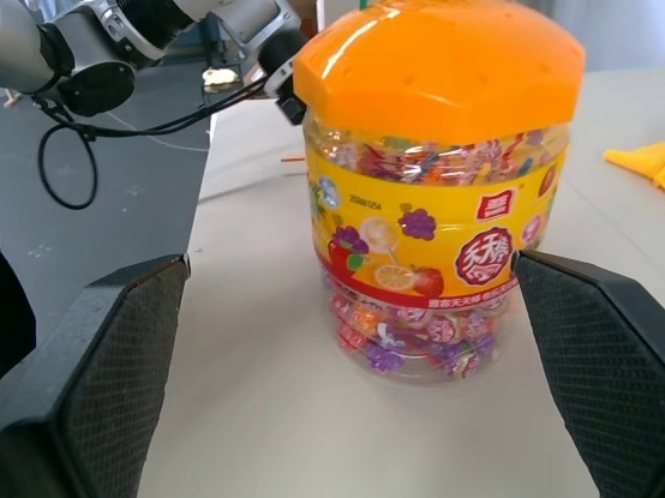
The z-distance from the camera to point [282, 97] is 16.7 inches.
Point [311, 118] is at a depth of 9.6 inches.
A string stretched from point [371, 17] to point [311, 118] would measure 2.2 inches.
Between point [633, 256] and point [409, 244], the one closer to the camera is point [409, 244].
